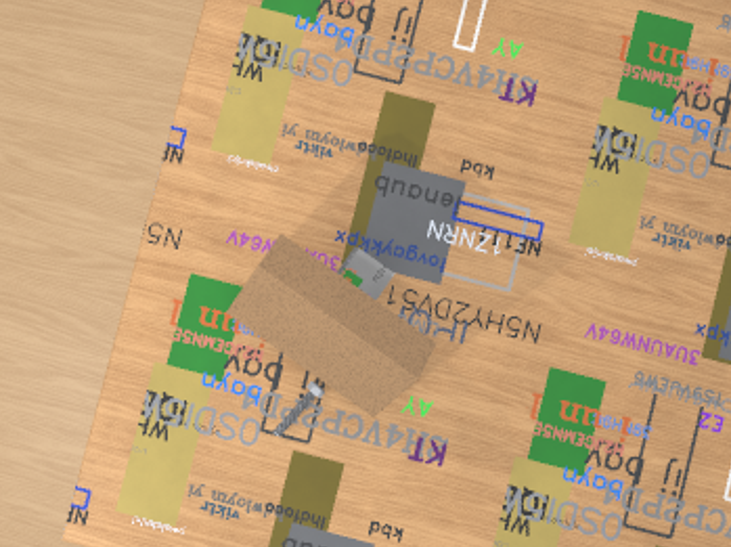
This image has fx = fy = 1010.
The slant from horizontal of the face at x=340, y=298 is 37 deg.
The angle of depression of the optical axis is 85 deg.
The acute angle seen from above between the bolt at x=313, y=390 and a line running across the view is 48 deg.
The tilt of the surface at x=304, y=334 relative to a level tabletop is 53 deg.
